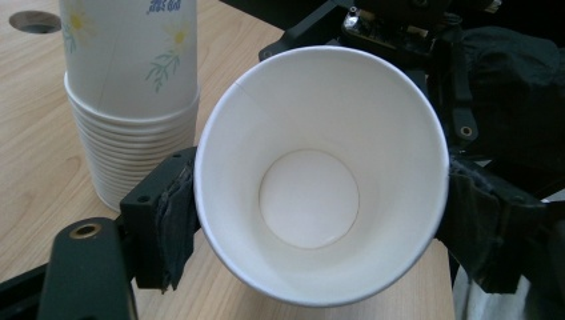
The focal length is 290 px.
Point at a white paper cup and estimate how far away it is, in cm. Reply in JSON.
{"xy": [320, 170], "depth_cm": 12.7}
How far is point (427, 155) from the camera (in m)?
0.086
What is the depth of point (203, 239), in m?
0.226
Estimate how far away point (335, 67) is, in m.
0.090
